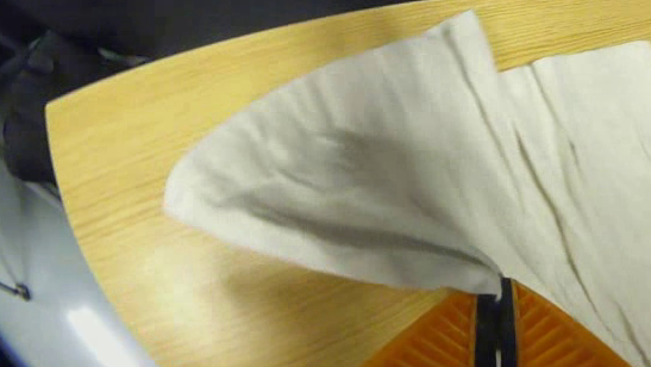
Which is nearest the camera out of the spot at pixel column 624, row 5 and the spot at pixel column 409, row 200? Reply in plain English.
Looks like the spot at pixel column 409, row 200.
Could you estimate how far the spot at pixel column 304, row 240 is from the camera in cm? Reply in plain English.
It's 21.6 cm away.
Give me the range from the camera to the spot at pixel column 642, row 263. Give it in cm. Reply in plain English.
It's roughly 25.0 cm from the lens.
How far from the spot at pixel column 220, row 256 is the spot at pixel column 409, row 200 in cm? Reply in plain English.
About 12.3 cm, straight-line.
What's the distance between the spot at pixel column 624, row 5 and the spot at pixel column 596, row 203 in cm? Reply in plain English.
Just about 29.8 cm.
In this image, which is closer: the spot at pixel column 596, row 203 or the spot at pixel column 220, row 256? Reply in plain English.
Looks like the spot at pixel column 220, row 256.
